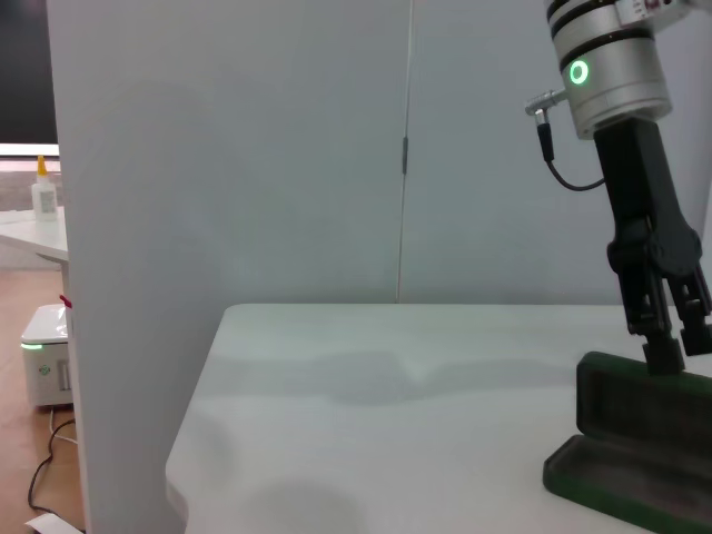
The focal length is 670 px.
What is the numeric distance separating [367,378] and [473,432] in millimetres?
116

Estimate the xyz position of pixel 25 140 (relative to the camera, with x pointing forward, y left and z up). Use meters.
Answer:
(2.346, 1.166, 0.442)

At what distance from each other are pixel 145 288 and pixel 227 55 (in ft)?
0.897

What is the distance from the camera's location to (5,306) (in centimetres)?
288.4

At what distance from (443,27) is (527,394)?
0.407 m

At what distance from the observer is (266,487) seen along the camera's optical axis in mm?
427

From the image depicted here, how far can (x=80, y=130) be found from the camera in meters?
0.707

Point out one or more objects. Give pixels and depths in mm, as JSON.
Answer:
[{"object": "case", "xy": [634, 446], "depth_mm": 448}]

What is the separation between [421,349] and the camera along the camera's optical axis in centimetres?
66.7

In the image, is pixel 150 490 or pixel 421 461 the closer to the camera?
pixel 421 461

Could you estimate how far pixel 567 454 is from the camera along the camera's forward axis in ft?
1.512

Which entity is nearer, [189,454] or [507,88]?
[189,454]

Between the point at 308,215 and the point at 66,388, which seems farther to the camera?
the point at 66,388

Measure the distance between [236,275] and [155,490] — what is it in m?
0.290

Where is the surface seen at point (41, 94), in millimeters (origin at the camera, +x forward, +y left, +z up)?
(2315, 1094, 596)

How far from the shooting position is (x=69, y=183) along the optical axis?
72.1 centimetres

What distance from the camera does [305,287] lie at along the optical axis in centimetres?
79.9

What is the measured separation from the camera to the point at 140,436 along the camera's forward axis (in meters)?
0.813
